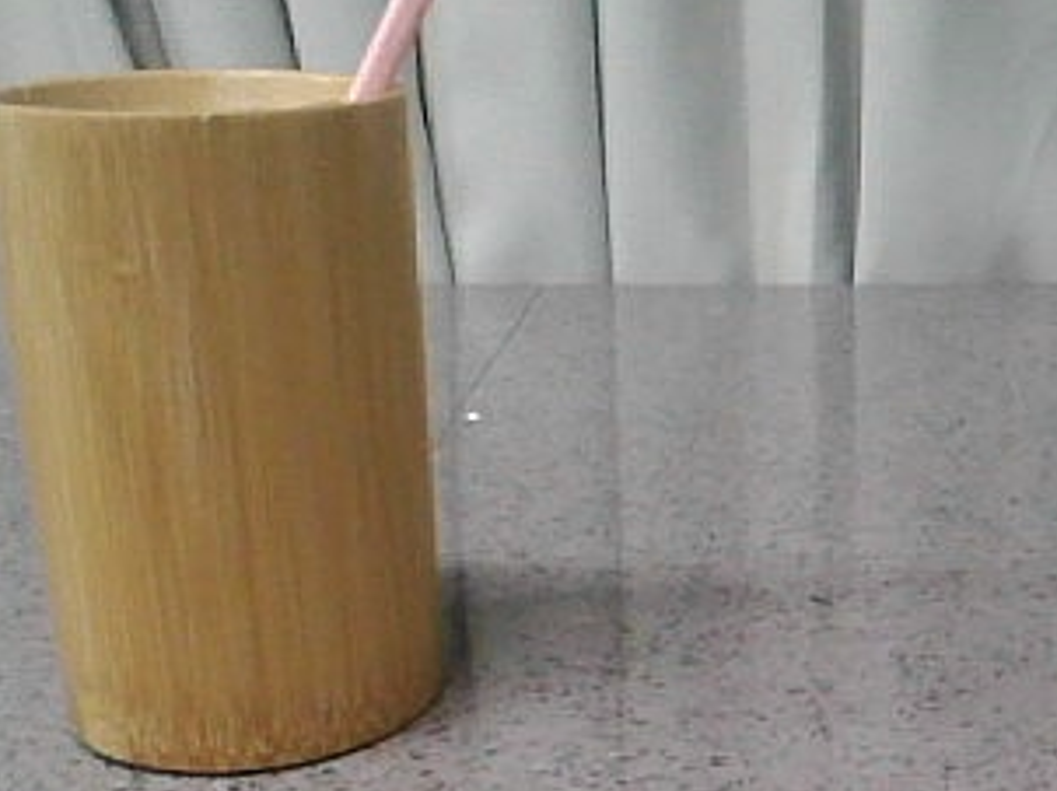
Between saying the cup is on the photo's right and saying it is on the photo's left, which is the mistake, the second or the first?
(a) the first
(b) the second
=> a
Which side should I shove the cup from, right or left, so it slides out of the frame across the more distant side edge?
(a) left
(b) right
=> a
